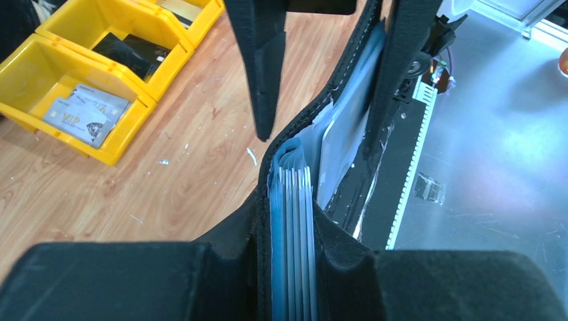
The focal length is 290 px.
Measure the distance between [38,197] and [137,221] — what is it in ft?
0.463

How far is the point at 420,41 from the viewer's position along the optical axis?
108mm

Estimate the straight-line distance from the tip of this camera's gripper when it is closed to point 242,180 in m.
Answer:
0.319

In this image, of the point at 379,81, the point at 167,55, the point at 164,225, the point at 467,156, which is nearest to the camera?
the point at 379,81

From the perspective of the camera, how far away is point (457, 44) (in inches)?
25.39

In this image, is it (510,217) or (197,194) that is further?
(510,217)

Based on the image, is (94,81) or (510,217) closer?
(94,81)

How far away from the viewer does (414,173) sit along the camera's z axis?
51.2 cm

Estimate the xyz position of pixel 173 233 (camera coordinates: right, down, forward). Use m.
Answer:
(-0.168, 0.101, 0.417)

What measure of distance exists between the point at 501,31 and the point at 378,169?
516mm

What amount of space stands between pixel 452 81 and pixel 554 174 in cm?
26.5

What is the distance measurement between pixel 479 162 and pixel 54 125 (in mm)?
727

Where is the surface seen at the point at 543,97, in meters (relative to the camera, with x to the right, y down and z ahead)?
(0.559, -0.144, 0.628)

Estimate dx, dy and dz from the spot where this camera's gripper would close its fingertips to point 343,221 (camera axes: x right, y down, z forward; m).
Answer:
(0.087, 0.074, 0.314)

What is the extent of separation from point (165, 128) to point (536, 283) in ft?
1.635

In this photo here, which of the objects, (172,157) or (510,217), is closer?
(172,157)

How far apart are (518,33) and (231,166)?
75.8 centimetres

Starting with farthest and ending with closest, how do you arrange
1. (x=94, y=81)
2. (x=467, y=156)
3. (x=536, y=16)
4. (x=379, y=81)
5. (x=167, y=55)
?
(x=536, y=16), (x=467, y=156), (x=167, y=55), (x=94, y=81), (x=379, y=81)

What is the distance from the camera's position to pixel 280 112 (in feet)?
1.683

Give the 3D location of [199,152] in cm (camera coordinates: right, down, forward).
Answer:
(-14.3, -1.8, 46.5)

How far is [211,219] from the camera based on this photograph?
432 millimetres

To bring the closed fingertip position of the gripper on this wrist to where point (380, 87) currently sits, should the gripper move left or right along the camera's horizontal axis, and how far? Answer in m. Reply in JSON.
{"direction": "right", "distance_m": 0.038}

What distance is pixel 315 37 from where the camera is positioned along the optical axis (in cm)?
58.5

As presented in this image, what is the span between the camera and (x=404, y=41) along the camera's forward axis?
0.354 feet

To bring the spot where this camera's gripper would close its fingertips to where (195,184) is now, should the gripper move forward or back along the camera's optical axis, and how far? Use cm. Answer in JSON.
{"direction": "forward", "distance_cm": 29.6}

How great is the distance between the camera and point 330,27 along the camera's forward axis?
0.601 meters

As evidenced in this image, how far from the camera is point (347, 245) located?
0.270 feet
